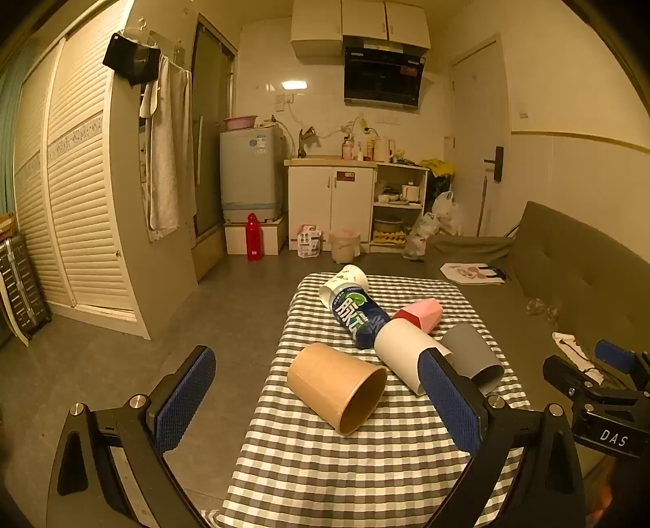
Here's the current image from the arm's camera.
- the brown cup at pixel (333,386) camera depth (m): 0.227
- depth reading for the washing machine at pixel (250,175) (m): 1.810
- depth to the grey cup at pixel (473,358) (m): 0.264
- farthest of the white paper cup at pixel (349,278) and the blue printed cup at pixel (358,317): white paper cup
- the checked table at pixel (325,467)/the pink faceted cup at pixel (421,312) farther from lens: pink faceted cup
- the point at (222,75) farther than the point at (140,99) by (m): 0.850
